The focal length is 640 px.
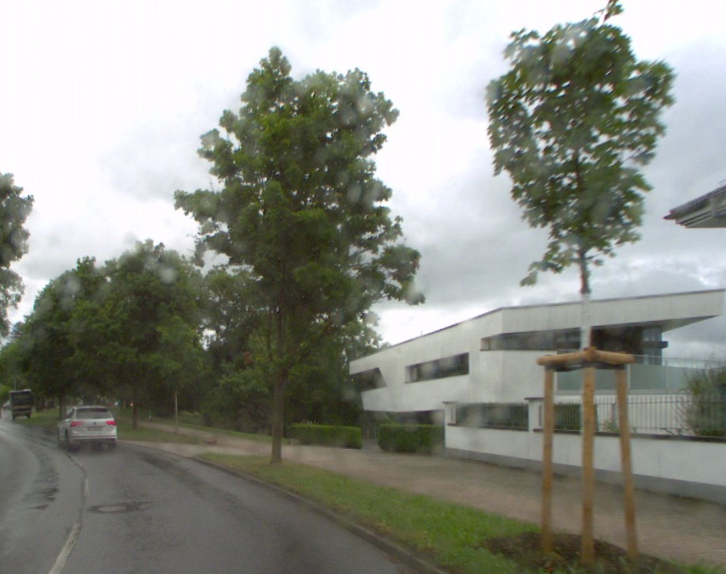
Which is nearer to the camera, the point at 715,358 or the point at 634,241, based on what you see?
the point at 634,241

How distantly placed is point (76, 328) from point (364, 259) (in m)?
23.8

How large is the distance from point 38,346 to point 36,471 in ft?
104

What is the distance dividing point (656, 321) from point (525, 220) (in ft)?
104

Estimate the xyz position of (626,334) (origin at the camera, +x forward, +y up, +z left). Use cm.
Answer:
(3579, -258, -1214)

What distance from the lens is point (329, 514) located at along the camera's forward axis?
8.49 metres

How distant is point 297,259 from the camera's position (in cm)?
1457

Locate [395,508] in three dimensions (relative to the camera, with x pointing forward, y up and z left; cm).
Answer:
(814, -275, -38)

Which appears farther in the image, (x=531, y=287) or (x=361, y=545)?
(x=361, y=545)

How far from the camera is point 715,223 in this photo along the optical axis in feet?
67.2

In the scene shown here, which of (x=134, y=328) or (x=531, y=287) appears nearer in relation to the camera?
(x=531, y=287)

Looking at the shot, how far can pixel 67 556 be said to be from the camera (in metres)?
5.82

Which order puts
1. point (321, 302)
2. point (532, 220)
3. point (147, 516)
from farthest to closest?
point (321, 302)
point (147, 516)
point (532, 220)

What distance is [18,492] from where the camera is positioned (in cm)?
1042

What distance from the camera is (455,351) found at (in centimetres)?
3690

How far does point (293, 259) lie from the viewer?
47.7ft

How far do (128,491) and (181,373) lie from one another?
1919 centimetres

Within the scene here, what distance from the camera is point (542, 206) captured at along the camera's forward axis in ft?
20.3

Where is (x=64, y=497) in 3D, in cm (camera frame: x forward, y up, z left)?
(990, -352, 513)

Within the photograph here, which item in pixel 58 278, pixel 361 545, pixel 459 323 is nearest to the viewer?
pixel 361 545

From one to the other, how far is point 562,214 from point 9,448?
2192cm

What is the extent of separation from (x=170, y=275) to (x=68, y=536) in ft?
94.3

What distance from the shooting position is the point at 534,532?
20.6ft
